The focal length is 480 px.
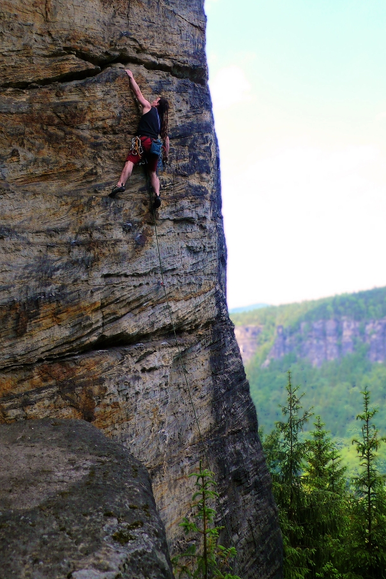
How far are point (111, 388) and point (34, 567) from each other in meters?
3.17

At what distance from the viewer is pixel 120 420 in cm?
716

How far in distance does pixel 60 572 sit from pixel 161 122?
23.2 feet

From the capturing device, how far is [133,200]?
26.5ft

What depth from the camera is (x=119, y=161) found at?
809 centimetres

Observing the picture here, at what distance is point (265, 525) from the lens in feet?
30.3

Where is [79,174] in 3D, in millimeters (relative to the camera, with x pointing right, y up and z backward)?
(-1833, 1860, -7730)

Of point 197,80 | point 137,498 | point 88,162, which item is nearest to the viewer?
point 137,498

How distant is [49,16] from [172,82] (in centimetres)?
234

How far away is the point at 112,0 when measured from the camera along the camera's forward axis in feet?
27.1

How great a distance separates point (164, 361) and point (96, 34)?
5628 millimetres

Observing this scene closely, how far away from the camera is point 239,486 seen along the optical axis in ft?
29.5

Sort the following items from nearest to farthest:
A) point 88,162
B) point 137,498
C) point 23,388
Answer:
point 137,498 < point 23,388 < point 88,162

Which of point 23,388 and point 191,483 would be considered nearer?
point 23,388

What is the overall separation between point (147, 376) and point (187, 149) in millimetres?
4270

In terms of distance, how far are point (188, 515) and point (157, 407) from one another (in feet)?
6.19

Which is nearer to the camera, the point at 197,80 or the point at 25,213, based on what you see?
the point at 25,213

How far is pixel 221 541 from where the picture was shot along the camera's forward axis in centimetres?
829

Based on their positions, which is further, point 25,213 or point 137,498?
point 25,213

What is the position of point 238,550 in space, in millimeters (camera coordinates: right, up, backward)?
(812, -4615, -8593)

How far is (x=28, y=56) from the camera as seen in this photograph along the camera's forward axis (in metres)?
7.63

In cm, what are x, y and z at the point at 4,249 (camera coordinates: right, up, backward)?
(-271, 58, -691)

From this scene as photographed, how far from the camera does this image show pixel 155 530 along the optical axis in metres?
4.89
